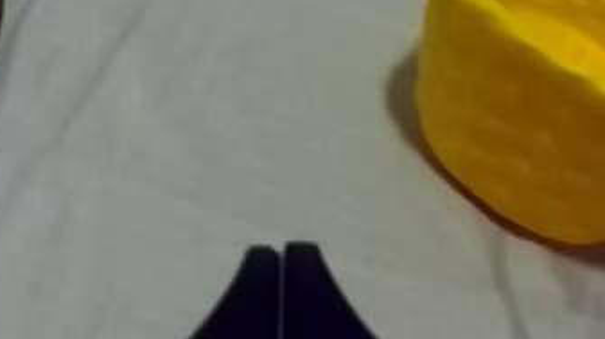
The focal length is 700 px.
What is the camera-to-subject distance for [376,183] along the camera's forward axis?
333 mm

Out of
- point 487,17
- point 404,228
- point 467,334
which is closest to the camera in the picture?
point 487,17

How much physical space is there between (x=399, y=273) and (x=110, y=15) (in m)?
0.21

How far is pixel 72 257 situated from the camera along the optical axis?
10.75 inches

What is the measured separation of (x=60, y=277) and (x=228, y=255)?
0.234 feet

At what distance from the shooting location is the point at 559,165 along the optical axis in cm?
28.9

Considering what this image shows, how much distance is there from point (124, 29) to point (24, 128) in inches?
3.34

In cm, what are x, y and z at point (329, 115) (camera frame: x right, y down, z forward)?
(1.4, -2.7, 35.4)

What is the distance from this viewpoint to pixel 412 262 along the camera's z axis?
1.014ft

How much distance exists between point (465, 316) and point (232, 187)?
0.389 ft

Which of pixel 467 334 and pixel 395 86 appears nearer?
pixel 467 334

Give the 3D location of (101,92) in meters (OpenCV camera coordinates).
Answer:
(-0.098, -0.037, 0.330)

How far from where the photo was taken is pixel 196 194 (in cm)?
30.7

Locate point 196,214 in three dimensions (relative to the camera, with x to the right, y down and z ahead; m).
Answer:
(-0.046, 0.020, 0.300)

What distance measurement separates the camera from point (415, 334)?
0.29 metres

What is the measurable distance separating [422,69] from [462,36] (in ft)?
0.16

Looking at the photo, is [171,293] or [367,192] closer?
[171,293]

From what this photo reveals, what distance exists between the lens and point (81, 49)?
34.5cm

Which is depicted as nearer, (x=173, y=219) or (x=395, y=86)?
(x=173, y=219)

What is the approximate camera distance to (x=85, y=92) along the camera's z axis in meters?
0.33

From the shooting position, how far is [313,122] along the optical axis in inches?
13.70

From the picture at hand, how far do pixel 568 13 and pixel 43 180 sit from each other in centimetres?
34.7

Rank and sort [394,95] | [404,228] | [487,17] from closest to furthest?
[487,17]
[404,228]
[394,95]
